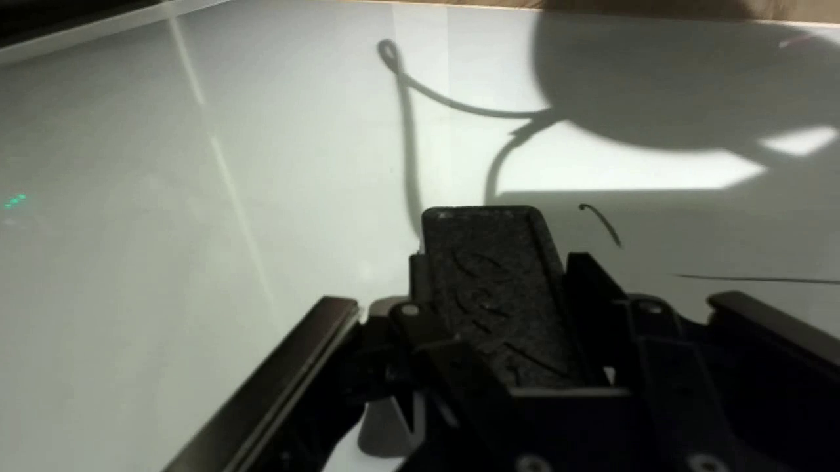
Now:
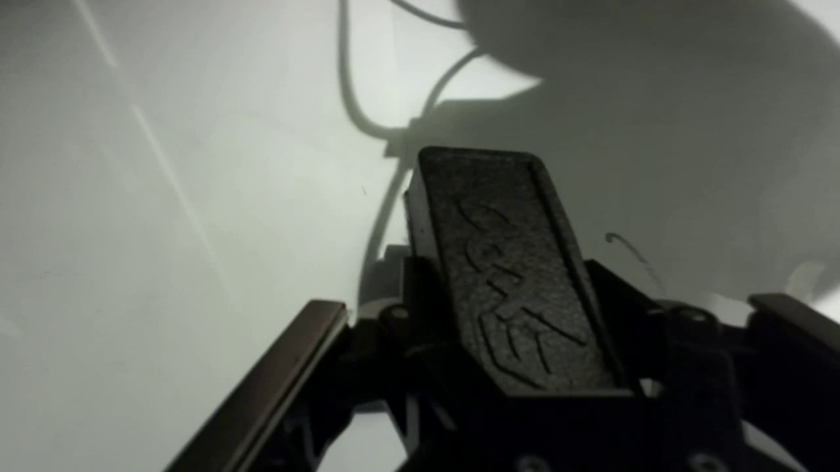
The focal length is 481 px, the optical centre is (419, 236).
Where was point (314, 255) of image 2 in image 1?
[347, 211]
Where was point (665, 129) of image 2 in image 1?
[651, 138]
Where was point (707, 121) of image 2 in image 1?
[689, 133]
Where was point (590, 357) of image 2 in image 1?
moved
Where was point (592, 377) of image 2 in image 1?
moved
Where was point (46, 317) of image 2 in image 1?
[145, 240]
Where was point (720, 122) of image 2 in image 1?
[701, 134]
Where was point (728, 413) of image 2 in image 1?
on the gripper
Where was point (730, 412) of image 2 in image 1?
on the gripper
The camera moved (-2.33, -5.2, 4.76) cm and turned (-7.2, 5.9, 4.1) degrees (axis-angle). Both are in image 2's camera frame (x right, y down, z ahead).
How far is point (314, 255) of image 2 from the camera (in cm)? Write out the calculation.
Match in image 1: (347, 211)
Lens distortion: small
With the camera's turn undone = (347, 211) rotated by (7.2, -5.9, -4.1) degrees = (290, 156)
Parallax in y = 156 - 255 = -99 px
Pixels from centre = 156 - 236 = -80 px
Depth = (focal length × move down - pixels from centre × move ahead) / parallax = (481 × (-5.2) - (-80) × 4.76) / (-99) = (-2501.2 - (-380.8)) / (-99) = -2120.4 / (-99) = 21.4 cm
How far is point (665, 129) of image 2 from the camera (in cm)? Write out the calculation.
Match in image 1: (651, 138)
Lens distortion: small
With the camera's turn undone = (651, 138) rotated by (7.2, -5.9, -4.1) degrees = (590, 64)
Parallax in x = 590 - 665 = -75 px
Pixels from centre = 590 - 419 = 171 px
Depth = (focal length × move right - pixels from centre × move ahead) / parallax = (481 × (-2.33) - 171 × 4.76) / (-75) = (-1120.73 - 813.96) / (-75) = -1934.69 / (-75) = 25.8 cm
